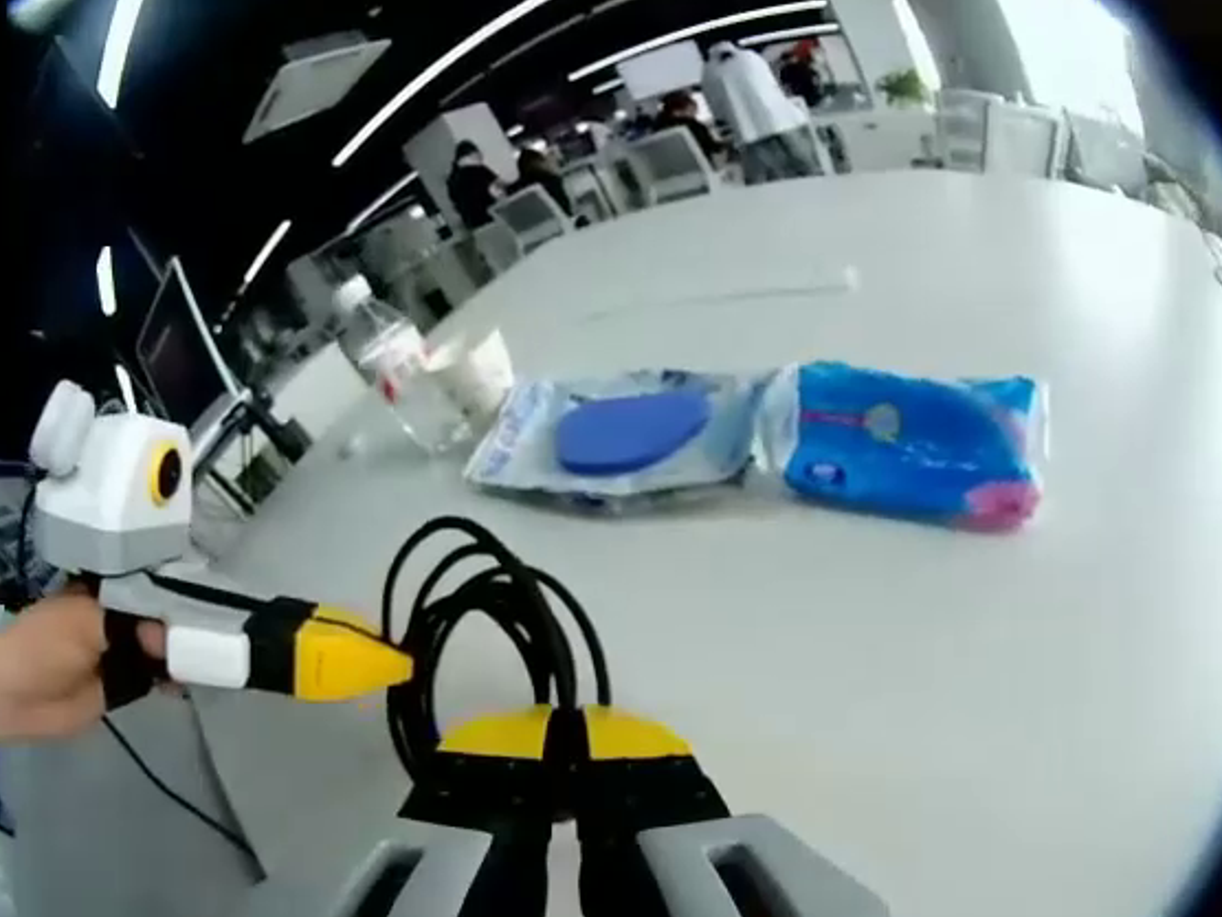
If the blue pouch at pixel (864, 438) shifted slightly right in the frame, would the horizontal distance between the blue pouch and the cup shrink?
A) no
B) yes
A

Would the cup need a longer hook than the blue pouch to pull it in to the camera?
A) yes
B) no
A

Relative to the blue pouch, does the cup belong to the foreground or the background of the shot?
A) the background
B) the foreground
A

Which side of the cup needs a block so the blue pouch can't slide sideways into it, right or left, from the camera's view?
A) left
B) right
B

